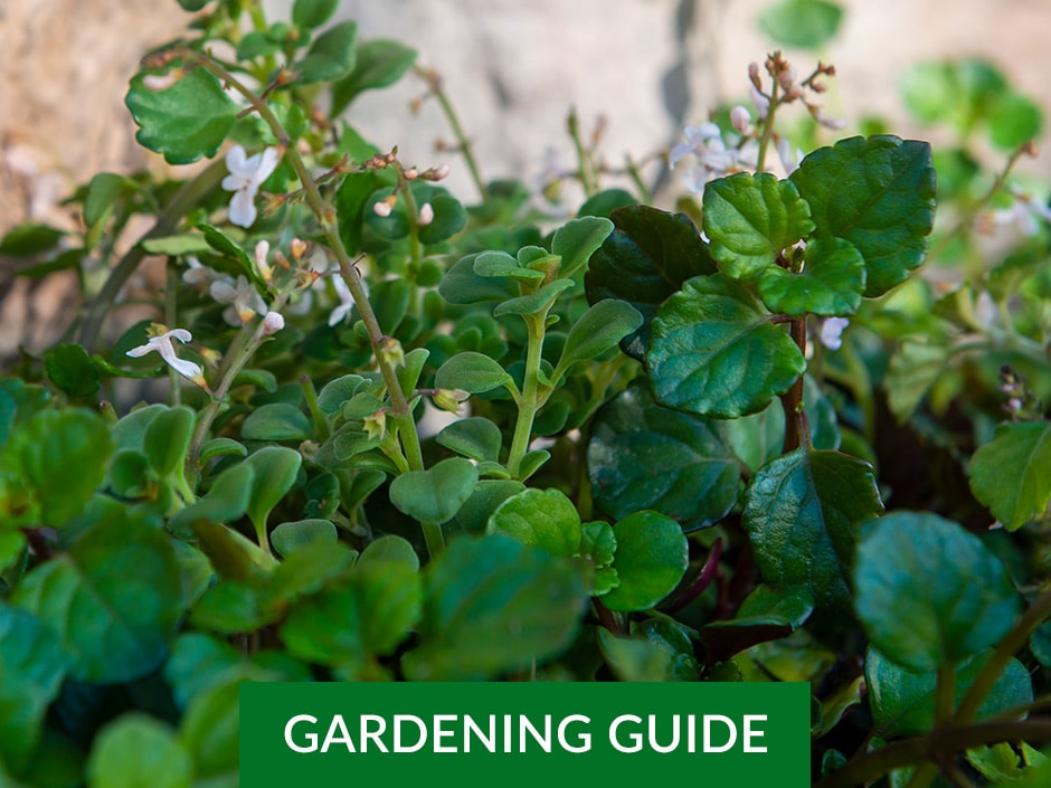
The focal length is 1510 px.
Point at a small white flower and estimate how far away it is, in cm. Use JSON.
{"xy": [247, 181], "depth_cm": 33.4}
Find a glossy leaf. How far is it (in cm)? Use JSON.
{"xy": [493, 610], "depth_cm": 24.6}
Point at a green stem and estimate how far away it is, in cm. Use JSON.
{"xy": [341, 257], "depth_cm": 29.5}
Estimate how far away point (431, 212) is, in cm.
34.8
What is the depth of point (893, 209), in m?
0.302
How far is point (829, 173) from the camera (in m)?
0.305
